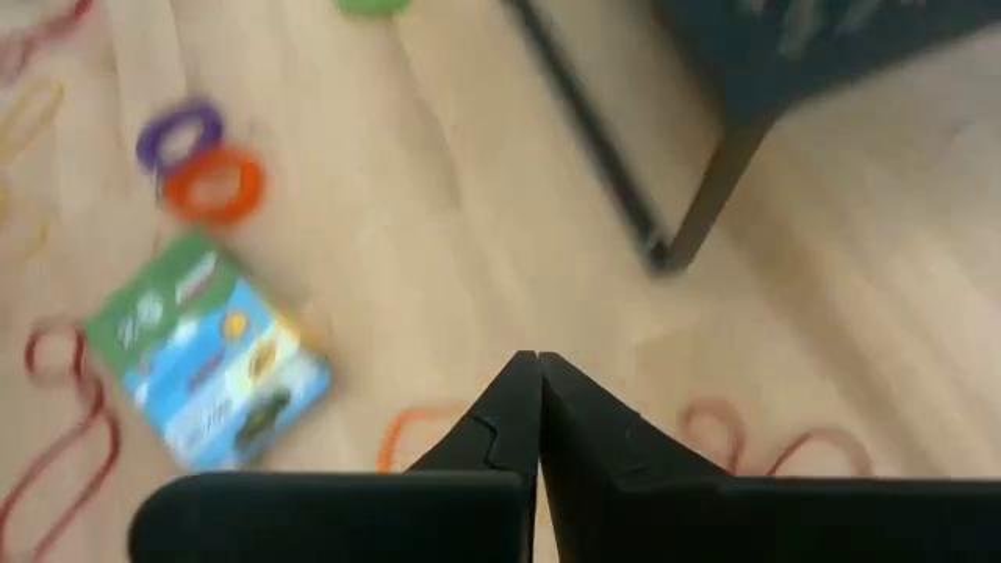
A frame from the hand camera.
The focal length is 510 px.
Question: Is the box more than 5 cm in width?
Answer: Yep.

